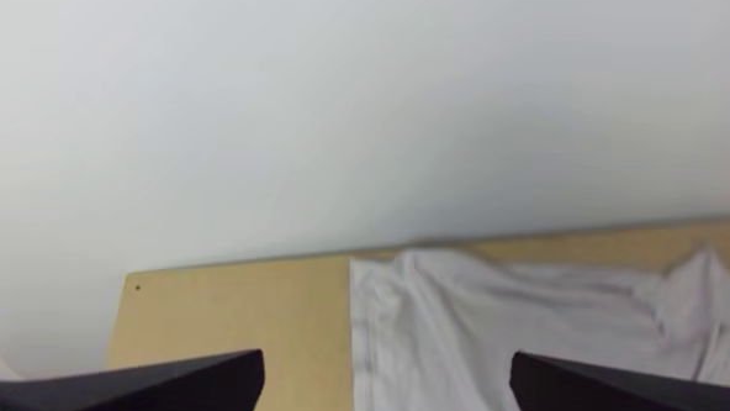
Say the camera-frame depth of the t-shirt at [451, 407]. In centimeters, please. 38.8 cm, roughly.
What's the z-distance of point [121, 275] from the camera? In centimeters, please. I'd say 52.0 cm.
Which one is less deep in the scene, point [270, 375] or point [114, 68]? Looks like point [114, 68].
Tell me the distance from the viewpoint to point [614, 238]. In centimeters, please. Around 58.8 cm.
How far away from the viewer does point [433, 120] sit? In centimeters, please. That's 46.5 cm.
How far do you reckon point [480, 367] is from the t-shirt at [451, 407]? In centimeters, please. roughly 5.8 cm
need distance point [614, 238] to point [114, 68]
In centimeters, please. Roughly 70.2 cm in a straight line.
